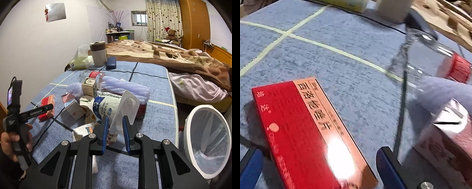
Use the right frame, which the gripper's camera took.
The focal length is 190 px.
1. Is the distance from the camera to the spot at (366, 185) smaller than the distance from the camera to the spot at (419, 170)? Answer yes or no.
Yes.
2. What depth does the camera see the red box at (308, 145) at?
4.5 inches.
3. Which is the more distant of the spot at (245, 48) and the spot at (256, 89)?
The spot at (245, 48).
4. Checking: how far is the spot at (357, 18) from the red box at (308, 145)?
10.9 inches.
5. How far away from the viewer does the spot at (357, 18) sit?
12.8 inches.
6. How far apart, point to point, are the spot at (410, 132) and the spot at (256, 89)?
5.7 inches.
